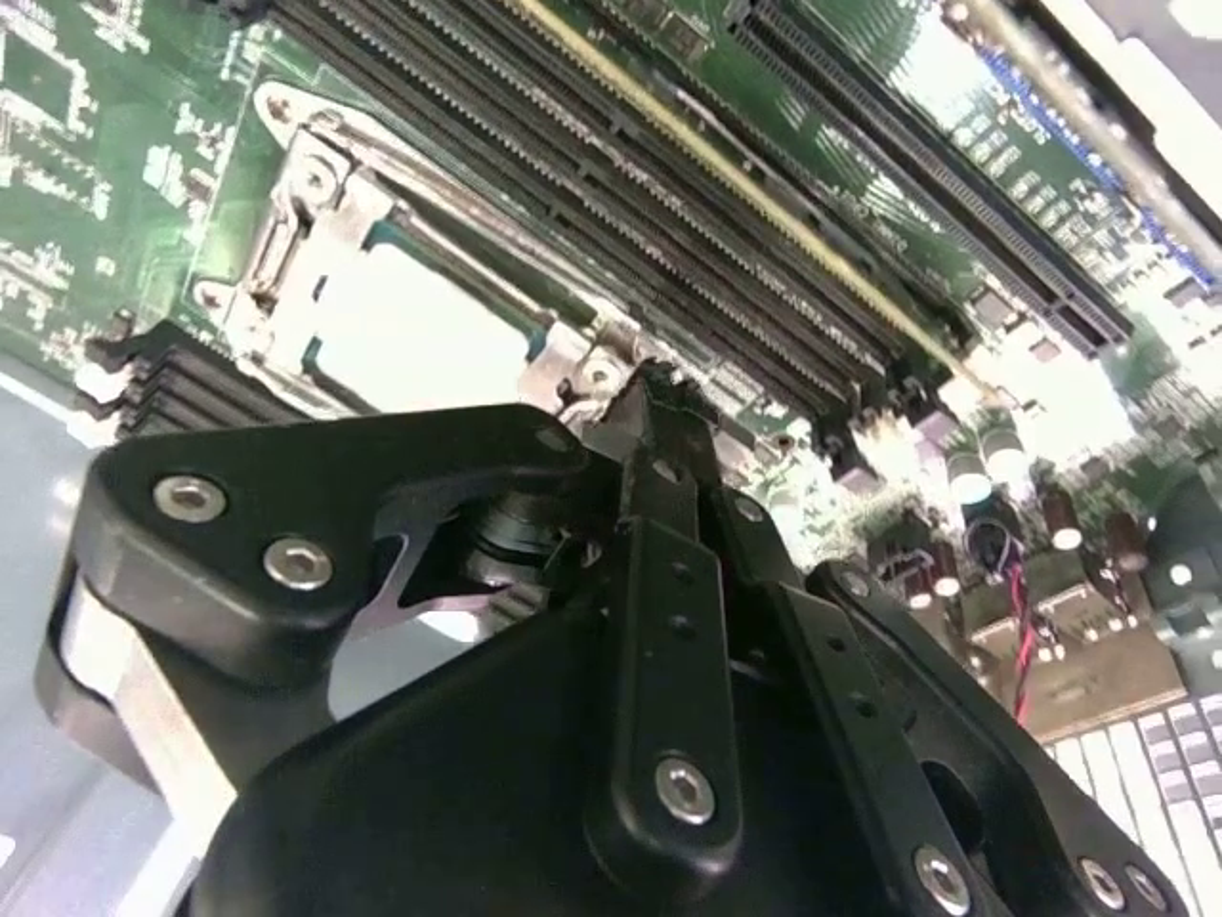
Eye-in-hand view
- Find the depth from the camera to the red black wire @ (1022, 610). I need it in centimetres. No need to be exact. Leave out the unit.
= 16
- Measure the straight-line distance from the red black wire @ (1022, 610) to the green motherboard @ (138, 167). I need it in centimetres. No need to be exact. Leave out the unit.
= 21
